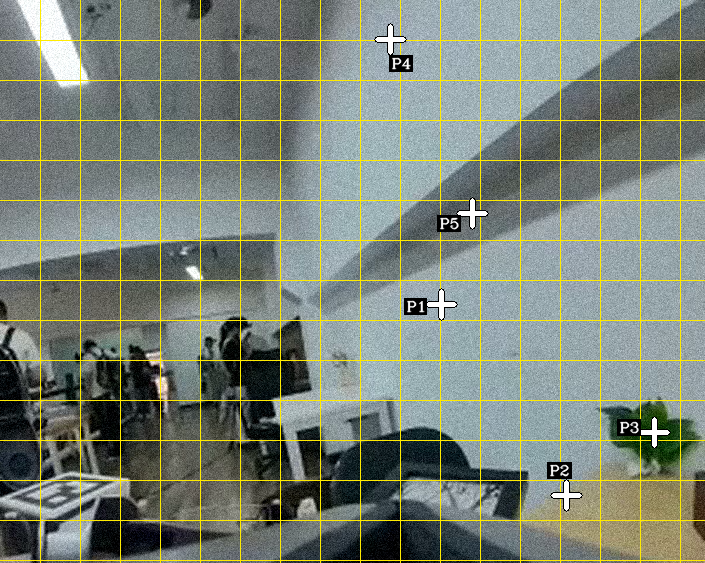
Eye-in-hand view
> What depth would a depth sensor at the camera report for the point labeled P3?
Looks like 497 millimetres.
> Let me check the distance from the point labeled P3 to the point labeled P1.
Estimated: 895 millimetres.
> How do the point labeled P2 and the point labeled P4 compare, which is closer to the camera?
Looks like the point labeled P2.
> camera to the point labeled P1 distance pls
About 1342 millimetres from the camera.
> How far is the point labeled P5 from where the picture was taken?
The point labeled P5 sits about 1112 millimetres away.
